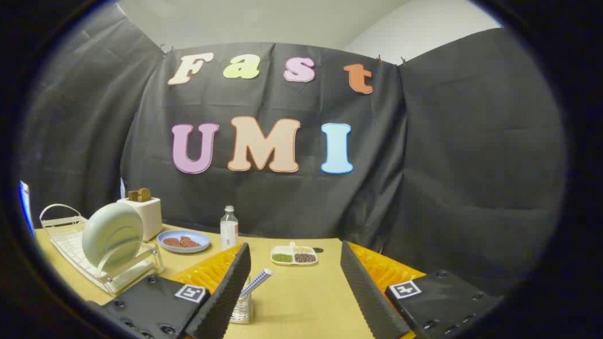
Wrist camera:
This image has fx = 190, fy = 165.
(1) How far off is point [309, 304] from whoever took this picture, in m?
Solution: The depth is 0.301 meters.
(2) How far off is point [210, 235] from whoever took this picture, in m?
Solution: The depth is 0.706 meters.
(3) How far off is point [155, 143] from whoever took this picture, in m?
Solution: The depth is 0.876 meters.
(4) How far off is point [213, 185] from whoever took this picture, in m?
Solution: The depth is 0.923 meters.
(5) How far off is point [368, 238] from whoever took this picture, in m?
Solution: The depth is 0.857 meters.
(6) How far off is point [246, 197] from whoever took this picture, in m?
Solution: The depth is 0.936 meters.
(7) how far away is point [369, 243] from the camera in this shot
Use m.
Solution: 0.851 meters or so.
